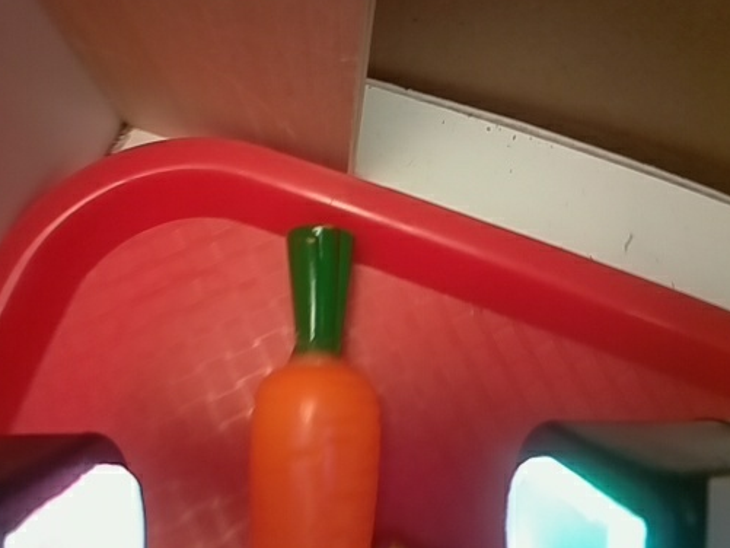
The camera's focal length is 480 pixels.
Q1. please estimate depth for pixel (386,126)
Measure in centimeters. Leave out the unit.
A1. 16.4

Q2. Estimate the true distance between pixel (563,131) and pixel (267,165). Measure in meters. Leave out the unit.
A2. 0.100

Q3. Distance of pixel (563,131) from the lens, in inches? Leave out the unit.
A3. 6.5

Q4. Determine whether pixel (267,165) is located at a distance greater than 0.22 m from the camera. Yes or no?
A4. no

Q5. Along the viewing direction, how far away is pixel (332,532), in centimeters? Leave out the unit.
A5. 10.4

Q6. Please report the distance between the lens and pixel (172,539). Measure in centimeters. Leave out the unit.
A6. 11.6

